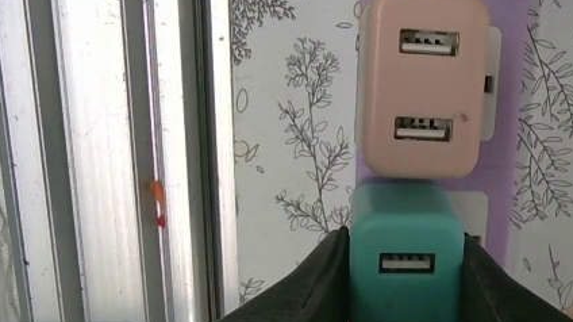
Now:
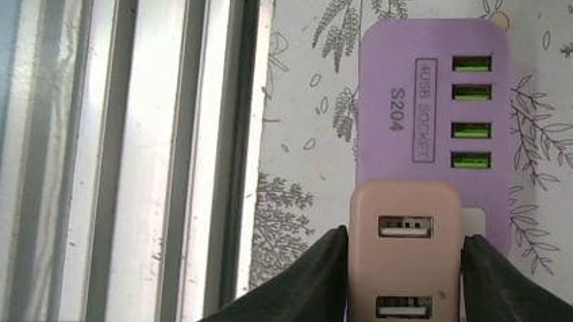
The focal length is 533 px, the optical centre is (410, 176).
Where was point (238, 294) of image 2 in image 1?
[220, 37]
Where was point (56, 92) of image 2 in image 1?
out of view
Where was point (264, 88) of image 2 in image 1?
out of view
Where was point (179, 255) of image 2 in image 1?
out of view
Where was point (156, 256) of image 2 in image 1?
out of view
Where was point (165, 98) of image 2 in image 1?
out of view
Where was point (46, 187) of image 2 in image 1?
out of view
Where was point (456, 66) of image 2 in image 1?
out of view
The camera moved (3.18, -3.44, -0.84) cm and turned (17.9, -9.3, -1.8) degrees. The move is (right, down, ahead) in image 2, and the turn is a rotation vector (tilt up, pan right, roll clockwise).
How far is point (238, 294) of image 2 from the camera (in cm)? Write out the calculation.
Match in image 1: (220, 37)
Lens distortion: small
Without the rotation = (220, 37) rotated by (-17.9, 9.3, 1.8) degrees = (319, 205)
Shift in y = 205 - 294 = -89 px
Pixels from centre = 205 - 176 = 29 px
Depth = (focal length * move down - pixels from centre * move ahead) / shift = (533 * (-3.44) - 29 * (-0.84)) / (-89) = (-1833.52 - (-24.36)) / (-89) = -1809.16 / (-89) = 20.3 cm
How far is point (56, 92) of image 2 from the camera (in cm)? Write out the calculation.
Match in image 1: out of view, so can't triangulate
Estimated depth: about 21.1 cm
